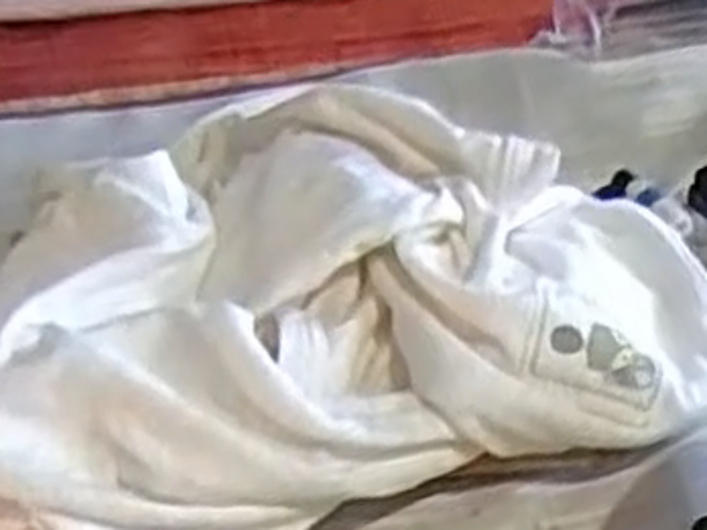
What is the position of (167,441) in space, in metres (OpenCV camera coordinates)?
(-0.044, 0.043, 0.351)

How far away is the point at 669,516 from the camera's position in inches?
14.58

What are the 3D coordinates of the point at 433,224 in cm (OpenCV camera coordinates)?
(2.3, -1.2, 39.1)

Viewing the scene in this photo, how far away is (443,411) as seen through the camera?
1.173 ft

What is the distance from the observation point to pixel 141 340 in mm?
371

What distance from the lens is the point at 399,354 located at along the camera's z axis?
37.8cm

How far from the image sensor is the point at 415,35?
59.9 centimetres

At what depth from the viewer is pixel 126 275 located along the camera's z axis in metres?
0.392

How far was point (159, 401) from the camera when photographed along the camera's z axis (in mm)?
352

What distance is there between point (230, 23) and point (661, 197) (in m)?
0.238

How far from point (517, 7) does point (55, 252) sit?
0.280 metres

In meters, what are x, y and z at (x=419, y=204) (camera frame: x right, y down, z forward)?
(0.019, -0.017, 0.387)

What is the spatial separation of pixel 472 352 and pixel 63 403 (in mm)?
101

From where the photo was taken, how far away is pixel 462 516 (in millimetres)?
381

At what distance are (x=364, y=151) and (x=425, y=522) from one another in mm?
111

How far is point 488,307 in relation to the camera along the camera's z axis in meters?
0.365
